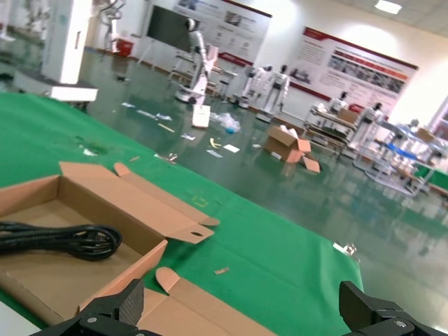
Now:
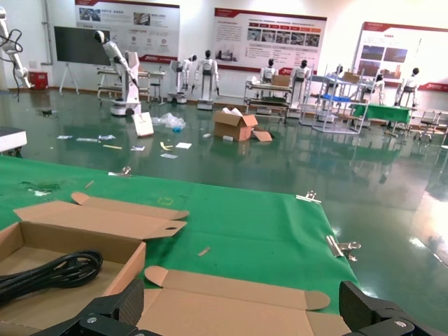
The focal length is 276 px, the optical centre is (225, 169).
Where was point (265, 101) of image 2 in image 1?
[325, 131]
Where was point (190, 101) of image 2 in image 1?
[251, 107]
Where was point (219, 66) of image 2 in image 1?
[291, 83]
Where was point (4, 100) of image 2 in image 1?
[90, 57]
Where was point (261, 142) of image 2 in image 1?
[307, 170]
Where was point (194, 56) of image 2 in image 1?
[270, 67]
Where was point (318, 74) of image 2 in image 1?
[389, 121]
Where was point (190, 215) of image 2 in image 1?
[220, 225]
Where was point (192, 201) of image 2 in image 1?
[226, 212]
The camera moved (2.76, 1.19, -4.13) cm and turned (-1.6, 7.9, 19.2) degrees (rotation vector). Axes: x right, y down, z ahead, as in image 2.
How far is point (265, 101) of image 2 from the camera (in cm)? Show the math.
In image 1: (325, 131)
Lens distortion: small
Without the rotation = (325, 131) rotated by (1.6, -7.9, -19.2) degrees = (266, 101)
Shift in x = 266 - 265 = 1 px, too small to triangulate
Depth ≈ 660.2 cm
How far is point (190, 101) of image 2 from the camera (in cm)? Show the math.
In image 1: (251, 107)
Lens distortion: small
Without the rotation = (251, 107) rotated by (1.6, -7.9, -19.2) degrees = (190, 100)
Shift in y = 100 - 101 = -1 px, too small to triangulate
Depth ≈ 687.6 cm
